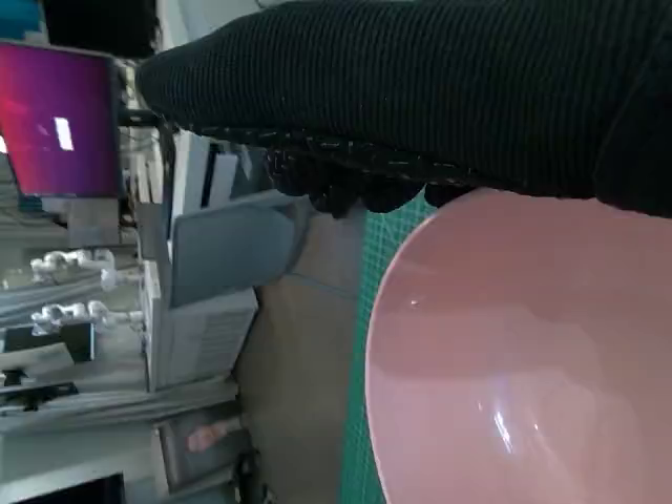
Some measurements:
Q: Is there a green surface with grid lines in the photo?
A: Yes, a green surface with grid lines is visible.
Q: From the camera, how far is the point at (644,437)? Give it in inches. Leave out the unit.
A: 5
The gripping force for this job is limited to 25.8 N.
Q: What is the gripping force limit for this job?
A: 25.8 N
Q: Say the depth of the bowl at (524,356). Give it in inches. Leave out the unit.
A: 6
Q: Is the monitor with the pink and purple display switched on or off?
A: switched on
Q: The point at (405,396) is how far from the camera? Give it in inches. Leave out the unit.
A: 6
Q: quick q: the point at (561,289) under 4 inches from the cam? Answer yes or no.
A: no
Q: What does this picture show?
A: A sideways view of a cluttered workspace, with a shiny pink bowl and a black ribbed object close to the camera, a green gridded mat, a grey chair, a lit monitor and white robot arms in the background.
